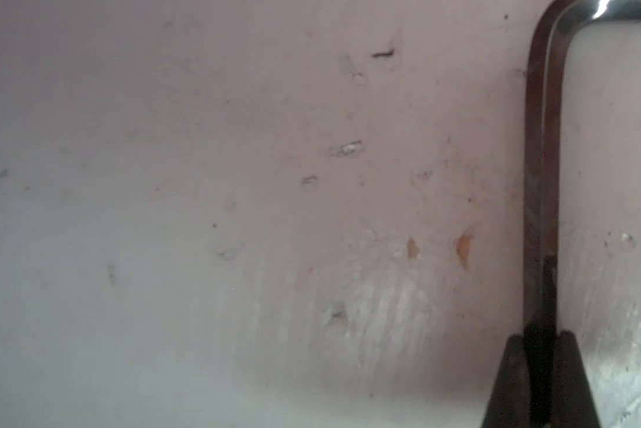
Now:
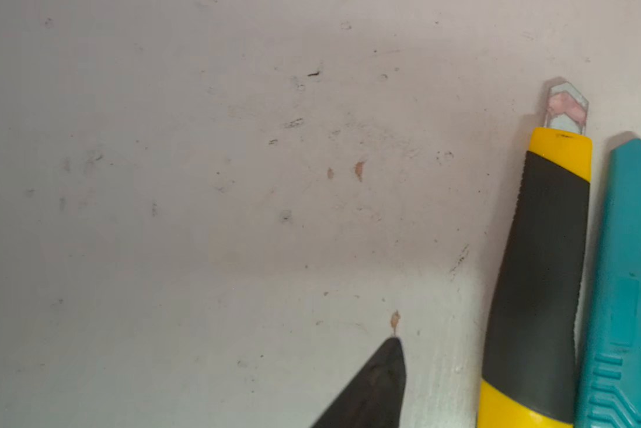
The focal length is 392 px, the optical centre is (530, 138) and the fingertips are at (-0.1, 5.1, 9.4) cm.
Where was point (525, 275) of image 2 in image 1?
out of view
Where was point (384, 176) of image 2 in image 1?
[507, 265]
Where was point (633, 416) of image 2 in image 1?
out of view
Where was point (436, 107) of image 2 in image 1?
[615, 148]
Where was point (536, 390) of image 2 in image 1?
out of view
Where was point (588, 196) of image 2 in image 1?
out of view
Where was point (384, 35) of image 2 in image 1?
out of view
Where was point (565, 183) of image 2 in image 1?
out of view
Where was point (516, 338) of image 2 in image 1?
out of view
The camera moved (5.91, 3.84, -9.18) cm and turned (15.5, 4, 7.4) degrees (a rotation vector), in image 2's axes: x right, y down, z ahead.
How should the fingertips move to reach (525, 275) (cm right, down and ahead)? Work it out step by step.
Same point in image 1: out of view, so can't triangulate
Depth by eye ≈ 16.0 cm
Right of the camera ≈ -0.2 cm
Down from the camera ≈ 5.2 cm
Offset = (right, down, depth) − fingertips = (-0.2, 5.2, 16.0) − (-0.1, 5.1, 9.4) = (-0.1, 0.1, 6.6) cm
Would closing now pinch that exact spot? no
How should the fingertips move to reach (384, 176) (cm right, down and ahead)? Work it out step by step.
Same point in image 1: (507, 265)
Lens distortion: small
Without the rotation = (507, 265) rotated by (-15.5, -4, -7.4) degrees = (501, 402)
Disparity in y = 402 − 176 = 226 px
Pixels from centre = 402 − 138 = 264 px
Depth = (focal length × move down − pixels from centre × move ahead) / disparity = (392 × 3.84 − 264 × (-9.18)) / 226 = (1505.28 − (-2423.52)) / 226 = 3928.8 / 226 = 17.4 cm
Right of the camera = (x − centre x) × depth / focal length = (384 − 530) × 17.4 / 392 = -6.5 cm
Down from the camera = (y − centre y) × depth / focal length = (176 − 138) × 17.4 / 392 = 1.7 cm
Offset = (right, down, depth) − fingertips = (-6.5, 1.7, 17.4) − (-0.1, 5.1, 9.4) = (-6.4, -3.4, 8.0) cm
Would closing now pinch that exact spot? no
